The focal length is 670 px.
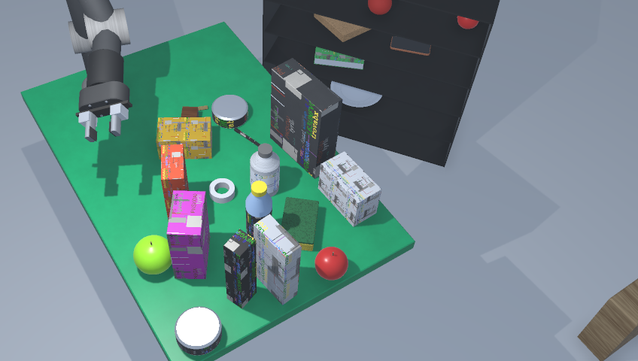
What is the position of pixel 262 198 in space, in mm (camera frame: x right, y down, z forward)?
(-108, 35, 1294)

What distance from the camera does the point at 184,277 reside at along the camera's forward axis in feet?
4.348

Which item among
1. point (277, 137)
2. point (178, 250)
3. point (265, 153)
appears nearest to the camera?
point (178, 250)

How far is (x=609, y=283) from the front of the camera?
2.358 meters

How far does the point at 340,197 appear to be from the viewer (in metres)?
1.421

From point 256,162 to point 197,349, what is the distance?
15.72 inches

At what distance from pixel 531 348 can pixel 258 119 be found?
122.4cm

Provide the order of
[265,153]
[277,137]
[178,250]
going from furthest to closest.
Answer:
[277,137]
[265,153]
[178,250]

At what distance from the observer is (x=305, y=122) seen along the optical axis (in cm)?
141.4

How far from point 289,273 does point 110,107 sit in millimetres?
447

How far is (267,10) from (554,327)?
1.461 meters

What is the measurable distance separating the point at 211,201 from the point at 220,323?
12.06 inches

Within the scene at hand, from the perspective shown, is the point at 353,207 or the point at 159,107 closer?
the point at 353,207

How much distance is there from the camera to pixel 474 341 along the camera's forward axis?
7.164 ft

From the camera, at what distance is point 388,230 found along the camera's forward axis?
143.6 cm

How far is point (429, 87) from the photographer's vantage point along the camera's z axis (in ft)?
8.204

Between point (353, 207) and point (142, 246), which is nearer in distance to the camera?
point (142, 246)

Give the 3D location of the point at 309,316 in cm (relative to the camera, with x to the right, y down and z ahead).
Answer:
(-3.1, 44.3, 219.8)

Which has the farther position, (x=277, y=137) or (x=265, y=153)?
(x=277, y=137)

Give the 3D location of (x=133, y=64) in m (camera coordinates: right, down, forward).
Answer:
(-0.467, -0.292, 1.697)

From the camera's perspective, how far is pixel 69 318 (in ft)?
7.000

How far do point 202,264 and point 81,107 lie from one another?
1.204 ft

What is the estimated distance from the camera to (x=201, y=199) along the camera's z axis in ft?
4.126
